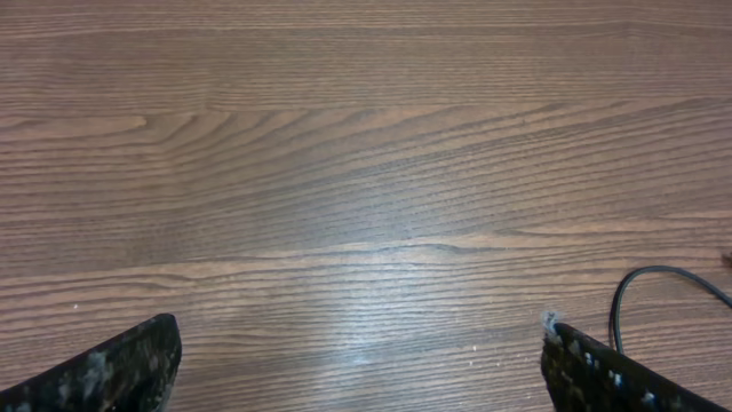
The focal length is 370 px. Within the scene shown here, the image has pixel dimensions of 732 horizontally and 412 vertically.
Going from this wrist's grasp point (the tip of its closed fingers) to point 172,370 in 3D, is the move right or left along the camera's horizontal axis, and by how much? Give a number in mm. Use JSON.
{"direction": "left", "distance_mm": 47}

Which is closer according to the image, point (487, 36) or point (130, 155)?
point (130, 155)

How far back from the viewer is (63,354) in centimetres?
23.3

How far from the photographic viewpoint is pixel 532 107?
0.349 metres

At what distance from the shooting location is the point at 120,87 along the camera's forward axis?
0.304 m

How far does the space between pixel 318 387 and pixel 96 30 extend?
34.9cm

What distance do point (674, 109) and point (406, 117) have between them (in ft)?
0.916

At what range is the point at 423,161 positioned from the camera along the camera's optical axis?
314mm

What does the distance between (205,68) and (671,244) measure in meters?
0.430

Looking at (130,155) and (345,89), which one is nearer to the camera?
(130,155)

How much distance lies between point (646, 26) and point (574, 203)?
9.98 inches

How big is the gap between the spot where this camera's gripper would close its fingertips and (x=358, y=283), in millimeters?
178

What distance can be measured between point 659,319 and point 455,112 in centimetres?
23.5

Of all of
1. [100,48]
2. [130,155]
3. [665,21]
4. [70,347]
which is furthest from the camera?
[665,21]

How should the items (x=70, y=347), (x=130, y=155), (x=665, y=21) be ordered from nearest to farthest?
(x=70, y=347) → (x=130, y=155) → (x=665, y=21)

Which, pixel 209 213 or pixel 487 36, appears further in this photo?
pixel 487 36

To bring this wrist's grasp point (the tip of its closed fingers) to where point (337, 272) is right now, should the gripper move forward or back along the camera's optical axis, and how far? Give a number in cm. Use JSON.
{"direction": "forward", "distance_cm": 17.8}

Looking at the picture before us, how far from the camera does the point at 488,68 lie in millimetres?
359

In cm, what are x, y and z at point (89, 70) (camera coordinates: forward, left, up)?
(30.6, 23.1, 11.4)

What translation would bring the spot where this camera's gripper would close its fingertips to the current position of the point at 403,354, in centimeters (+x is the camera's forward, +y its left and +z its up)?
(16.4, -2.6, -6.9)

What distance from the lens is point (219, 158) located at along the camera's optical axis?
29.2 centimetres

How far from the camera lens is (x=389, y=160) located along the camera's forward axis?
31.0 centimetres

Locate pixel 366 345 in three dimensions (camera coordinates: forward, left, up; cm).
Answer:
(25.8, 0.0, -9.6)

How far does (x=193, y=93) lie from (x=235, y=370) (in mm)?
221

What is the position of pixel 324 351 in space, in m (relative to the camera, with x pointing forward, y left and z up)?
(0.253, 0.029, -0.099)

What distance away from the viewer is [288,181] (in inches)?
11.53

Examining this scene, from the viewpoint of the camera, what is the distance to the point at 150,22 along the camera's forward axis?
330mm
